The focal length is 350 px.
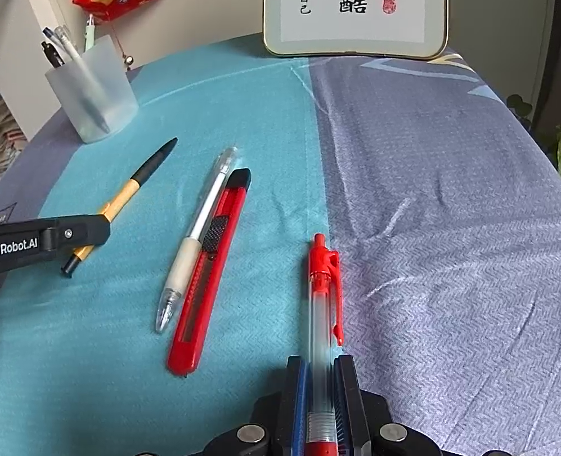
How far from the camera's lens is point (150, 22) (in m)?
0.617

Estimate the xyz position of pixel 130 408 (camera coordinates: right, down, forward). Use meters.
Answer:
(-0.068, 0.076, 0.127)

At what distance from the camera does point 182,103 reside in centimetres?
32.3

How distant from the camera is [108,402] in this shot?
0.131m

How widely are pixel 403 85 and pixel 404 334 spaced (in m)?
0.222

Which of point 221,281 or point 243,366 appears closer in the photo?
point 243,366

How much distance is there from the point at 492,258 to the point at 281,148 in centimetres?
14.7

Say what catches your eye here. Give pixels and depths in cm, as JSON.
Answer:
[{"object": "red gel pen", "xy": [322, 388], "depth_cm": 10.7}]

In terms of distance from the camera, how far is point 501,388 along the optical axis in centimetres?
10.0

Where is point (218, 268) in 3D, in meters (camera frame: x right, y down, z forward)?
(-0.030, 0.019, 0.163)

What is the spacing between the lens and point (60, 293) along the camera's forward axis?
7.31 inches

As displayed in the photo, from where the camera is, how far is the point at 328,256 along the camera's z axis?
0.151m

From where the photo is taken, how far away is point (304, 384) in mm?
97

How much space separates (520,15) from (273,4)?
586mm

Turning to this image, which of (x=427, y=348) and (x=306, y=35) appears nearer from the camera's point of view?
(x=427, y=348)

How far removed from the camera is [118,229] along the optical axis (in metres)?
0.211

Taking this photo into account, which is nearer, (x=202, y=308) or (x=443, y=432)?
(x=443, y=432)

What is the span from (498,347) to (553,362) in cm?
2.7
